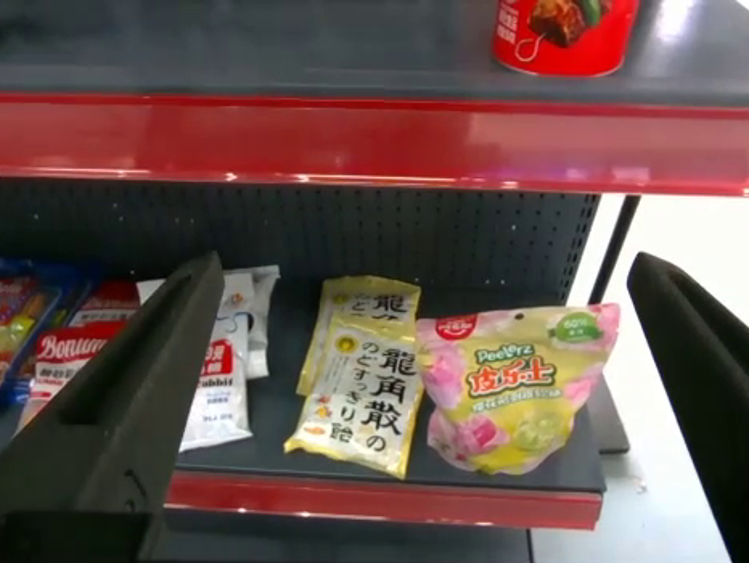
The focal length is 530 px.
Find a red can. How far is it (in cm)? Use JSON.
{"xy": [561, 37], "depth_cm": 23.5}
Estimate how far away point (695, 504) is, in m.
1.114
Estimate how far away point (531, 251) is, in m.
0.708
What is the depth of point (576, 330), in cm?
45.3
